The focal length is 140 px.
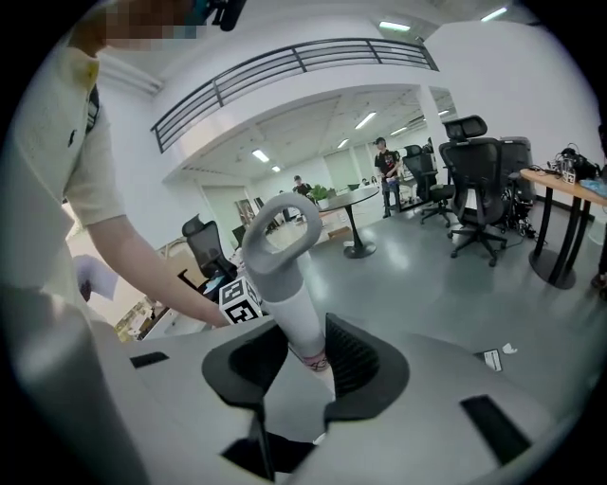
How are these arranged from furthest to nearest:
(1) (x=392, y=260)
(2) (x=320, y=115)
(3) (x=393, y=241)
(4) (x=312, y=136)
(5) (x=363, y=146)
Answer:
(5) (x=363, y=146), (4) (x=312, y=136), (2) (x=320, y=115), (3) (x=393, y=241), (1) (x=392, y=260)

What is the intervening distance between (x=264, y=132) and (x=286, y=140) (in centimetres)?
114.6

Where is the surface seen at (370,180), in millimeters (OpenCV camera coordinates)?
(3374, -3231, 6634)

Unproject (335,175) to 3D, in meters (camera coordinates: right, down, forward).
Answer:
(1.518, -3.349, 6.617)

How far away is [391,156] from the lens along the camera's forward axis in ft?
8.81

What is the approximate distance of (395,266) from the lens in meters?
1.36

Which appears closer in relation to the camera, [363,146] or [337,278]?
[337,278]

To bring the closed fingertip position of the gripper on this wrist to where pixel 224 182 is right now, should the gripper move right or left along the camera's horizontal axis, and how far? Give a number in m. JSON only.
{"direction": "left", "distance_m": 3.031}

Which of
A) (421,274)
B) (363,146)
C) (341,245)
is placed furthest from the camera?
(363,146)

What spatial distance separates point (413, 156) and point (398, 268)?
179.1 centimetres

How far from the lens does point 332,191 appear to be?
6864 mm

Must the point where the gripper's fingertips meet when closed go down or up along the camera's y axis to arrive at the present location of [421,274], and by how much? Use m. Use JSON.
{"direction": "down", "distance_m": 0.237}

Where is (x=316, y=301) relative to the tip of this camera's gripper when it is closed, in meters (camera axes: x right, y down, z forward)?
(0.126, 0.537, 1.276)

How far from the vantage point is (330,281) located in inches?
62.26

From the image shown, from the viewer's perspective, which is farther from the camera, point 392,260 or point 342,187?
point 342,187

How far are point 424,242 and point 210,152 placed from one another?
4638mm

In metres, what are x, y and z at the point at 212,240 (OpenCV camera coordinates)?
(-1.089, -0.038, 1.538)

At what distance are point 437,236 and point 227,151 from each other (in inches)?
187.12

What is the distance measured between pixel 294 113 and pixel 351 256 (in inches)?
132.21

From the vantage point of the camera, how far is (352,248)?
1998mm

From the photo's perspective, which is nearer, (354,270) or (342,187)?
(354,270)

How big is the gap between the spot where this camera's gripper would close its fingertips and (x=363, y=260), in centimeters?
175.0

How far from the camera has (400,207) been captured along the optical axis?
2554mm

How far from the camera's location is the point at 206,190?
3.87 meters

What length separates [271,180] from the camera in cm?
661.9

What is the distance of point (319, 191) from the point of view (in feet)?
4.99

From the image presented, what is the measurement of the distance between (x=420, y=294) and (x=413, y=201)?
2671 mm
